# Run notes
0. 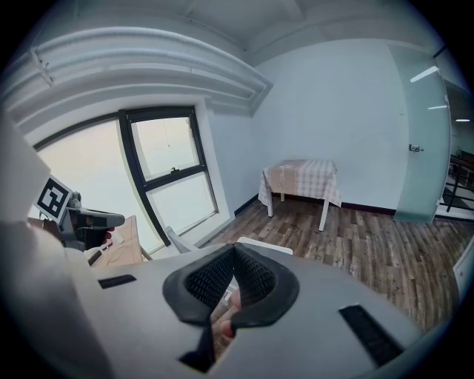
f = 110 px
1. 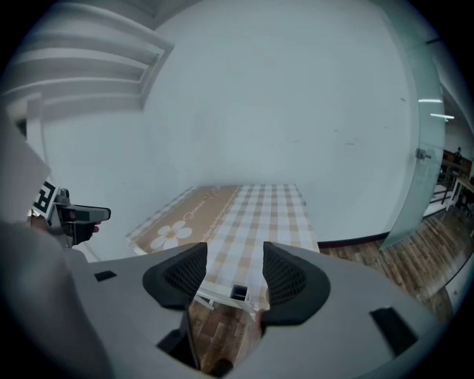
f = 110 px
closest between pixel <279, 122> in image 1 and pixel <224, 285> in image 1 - Pixel <224, 285> in image 1
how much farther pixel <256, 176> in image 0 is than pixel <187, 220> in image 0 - 2.0 feet
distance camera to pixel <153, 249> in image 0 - 3.8 feet
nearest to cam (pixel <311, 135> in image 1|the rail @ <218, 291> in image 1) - The rail @ <218, 291> in image 1
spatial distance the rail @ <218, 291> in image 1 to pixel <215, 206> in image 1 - 1.3 feet
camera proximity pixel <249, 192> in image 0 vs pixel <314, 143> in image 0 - Pixel <314, 143> in image 0
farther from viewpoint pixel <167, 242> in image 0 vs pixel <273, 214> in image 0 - Pixel <273, 214> in image 0
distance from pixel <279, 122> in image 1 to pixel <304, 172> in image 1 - 1.2 feet
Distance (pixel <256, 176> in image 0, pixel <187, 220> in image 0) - 4.7 feet
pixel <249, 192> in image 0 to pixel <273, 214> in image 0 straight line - 2.0 feet
